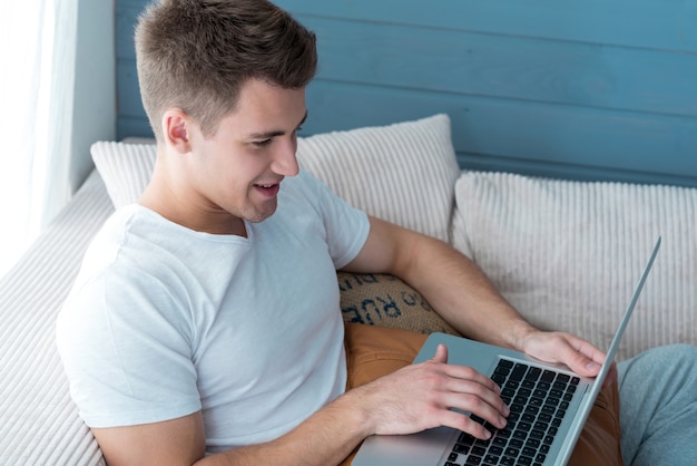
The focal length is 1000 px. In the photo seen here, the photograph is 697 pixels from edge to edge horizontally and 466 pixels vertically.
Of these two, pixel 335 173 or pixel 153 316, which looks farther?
pixel 335 173

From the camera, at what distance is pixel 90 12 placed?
207 centimetres

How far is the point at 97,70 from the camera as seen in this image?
215cm

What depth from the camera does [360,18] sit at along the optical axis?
7.10 feet

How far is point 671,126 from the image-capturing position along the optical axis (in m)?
2.20

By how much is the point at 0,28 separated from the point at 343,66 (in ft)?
2.74

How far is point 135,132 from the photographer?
2318 mm

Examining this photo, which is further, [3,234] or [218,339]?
[3,234]

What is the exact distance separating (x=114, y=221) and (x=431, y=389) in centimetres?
49

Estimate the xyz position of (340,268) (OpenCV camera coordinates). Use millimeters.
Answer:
(-15, 62, 1750)

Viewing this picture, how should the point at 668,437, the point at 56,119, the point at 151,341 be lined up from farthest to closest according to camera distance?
the point at 56,119 → the point at 668,437 → the point at 151,341

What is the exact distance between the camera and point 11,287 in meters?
1.60

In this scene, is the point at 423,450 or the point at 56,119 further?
the point at 56,119

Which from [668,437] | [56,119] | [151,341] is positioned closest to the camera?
[151,341]

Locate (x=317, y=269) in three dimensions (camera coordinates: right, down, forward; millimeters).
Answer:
(-47, 56, 1530)

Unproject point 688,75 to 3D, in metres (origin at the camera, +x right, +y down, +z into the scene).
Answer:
(0.73, -0.34, 2.14)

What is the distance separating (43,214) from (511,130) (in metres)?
1.03

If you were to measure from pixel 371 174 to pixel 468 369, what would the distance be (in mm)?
677

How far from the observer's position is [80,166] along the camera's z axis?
6.91ft

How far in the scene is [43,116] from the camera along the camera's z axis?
1813mm

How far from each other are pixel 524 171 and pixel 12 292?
3.93 feet

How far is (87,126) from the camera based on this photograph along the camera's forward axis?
2133 mm

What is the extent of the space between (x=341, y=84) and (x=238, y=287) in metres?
0.95
